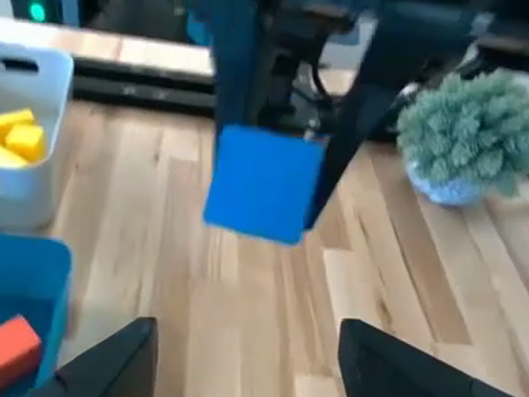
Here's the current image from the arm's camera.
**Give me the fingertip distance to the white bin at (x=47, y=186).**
0.344 m

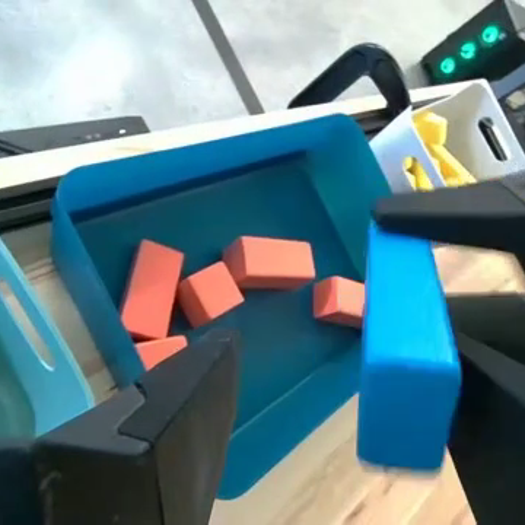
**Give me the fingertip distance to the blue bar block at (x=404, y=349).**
0.030 m

